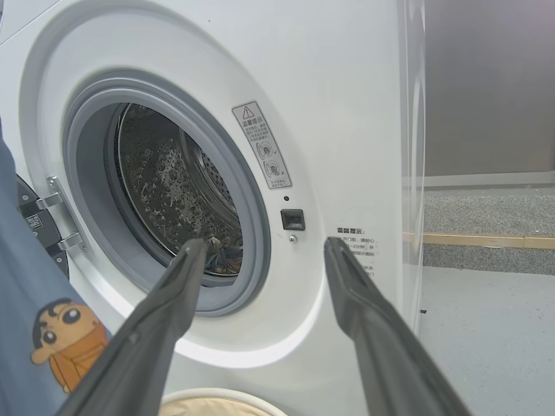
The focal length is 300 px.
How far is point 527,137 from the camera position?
36.79 inches

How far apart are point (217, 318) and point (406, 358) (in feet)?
1.320

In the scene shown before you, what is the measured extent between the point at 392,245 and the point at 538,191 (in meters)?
1.029

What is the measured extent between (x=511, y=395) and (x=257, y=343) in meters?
0.515

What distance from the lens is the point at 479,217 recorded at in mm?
888

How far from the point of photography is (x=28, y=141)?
40.7 centimetres

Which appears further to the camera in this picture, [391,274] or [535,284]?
[535,284]

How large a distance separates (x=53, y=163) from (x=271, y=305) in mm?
381

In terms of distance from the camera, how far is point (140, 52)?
27.8 centimetres

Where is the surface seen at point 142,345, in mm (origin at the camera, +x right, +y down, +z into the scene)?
(-31, 31, 66)

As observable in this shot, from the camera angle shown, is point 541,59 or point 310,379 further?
point 541,59

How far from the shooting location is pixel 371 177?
225mm

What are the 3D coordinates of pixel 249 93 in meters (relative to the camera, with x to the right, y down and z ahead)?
(-0.024, -0.096, 0.248)

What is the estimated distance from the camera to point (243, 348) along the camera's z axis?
0.422 m

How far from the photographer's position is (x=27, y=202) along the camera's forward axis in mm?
411

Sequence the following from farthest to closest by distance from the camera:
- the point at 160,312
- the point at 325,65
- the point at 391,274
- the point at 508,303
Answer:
1. the point at 508,303
2. the point at 391,274
3. the point at 325,65
4. the point at 160,312

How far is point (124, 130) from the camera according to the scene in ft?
1.527

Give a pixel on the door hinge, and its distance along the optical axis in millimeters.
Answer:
(60,220), 462 millimeters
